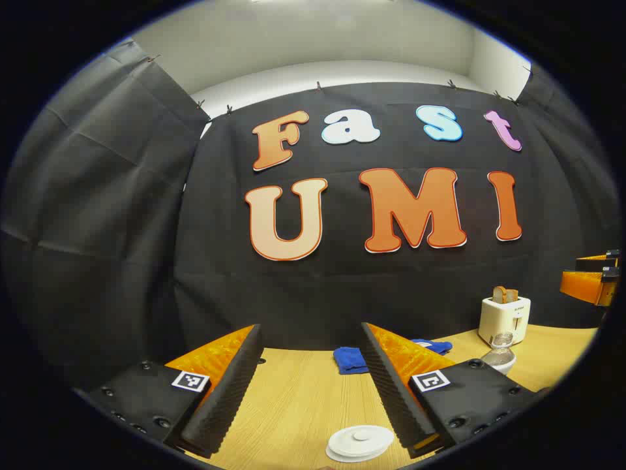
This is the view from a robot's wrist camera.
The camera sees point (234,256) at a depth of 73 centimetres.
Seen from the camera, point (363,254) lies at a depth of 66 centimetres.
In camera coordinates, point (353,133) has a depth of 73 centimetres.
